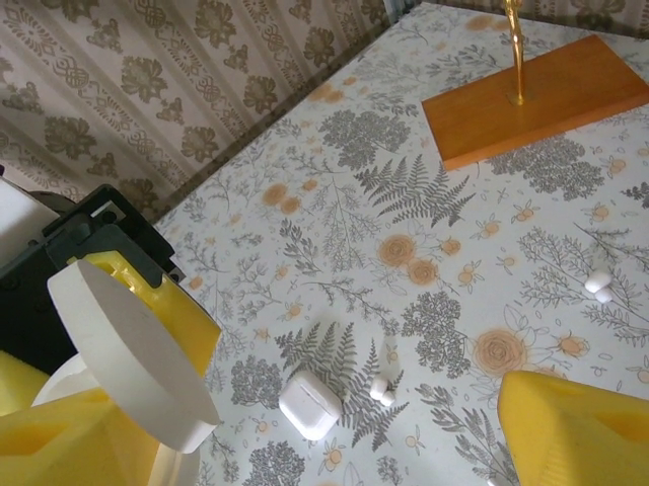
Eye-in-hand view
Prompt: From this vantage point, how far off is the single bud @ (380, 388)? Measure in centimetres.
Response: 34 cm

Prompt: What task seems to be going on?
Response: The gripper seems to be about to pick up the white earbuds, perhaps to put them in their case.

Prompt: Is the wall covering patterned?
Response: Yes, it is patterned.

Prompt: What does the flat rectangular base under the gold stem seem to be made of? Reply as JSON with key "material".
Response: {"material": "wood"}

